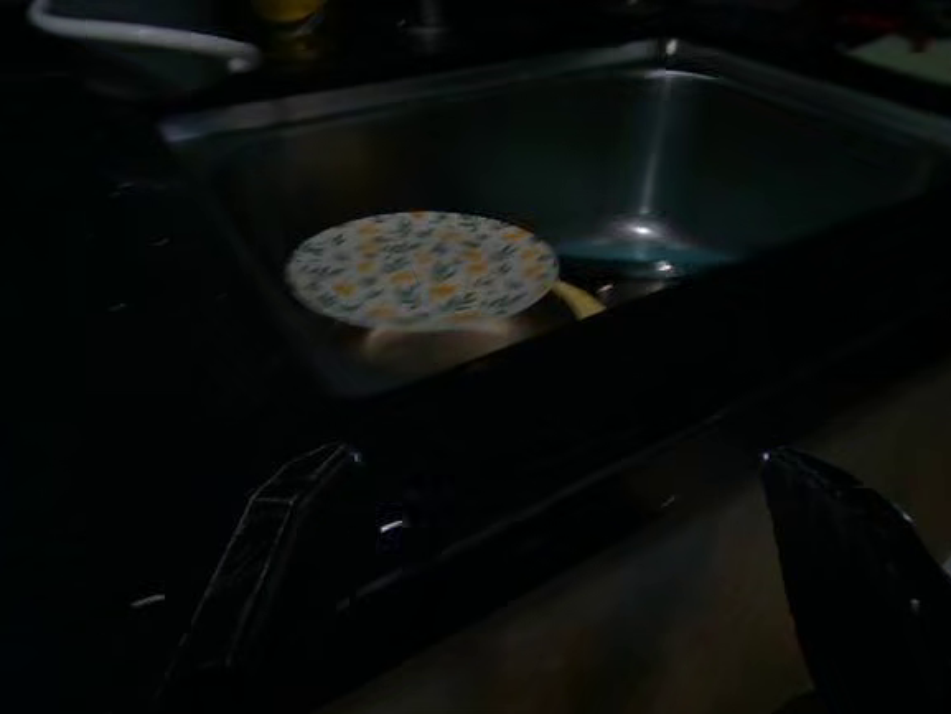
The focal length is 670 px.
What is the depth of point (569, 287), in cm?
55.7
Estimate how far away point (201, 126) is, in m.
0.510
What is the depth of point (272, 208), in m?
0.516
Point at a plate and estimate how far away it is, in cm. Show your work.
Position in the image: (406, 271)
Edges: (285, 271), (557, 271)
Size in the image = 557 - 285 = 272 px
Real size ~ 19.2 cm
Depth = focal length * real size / size in the image = 670 * 19.2 / 272 = 47.3 cm
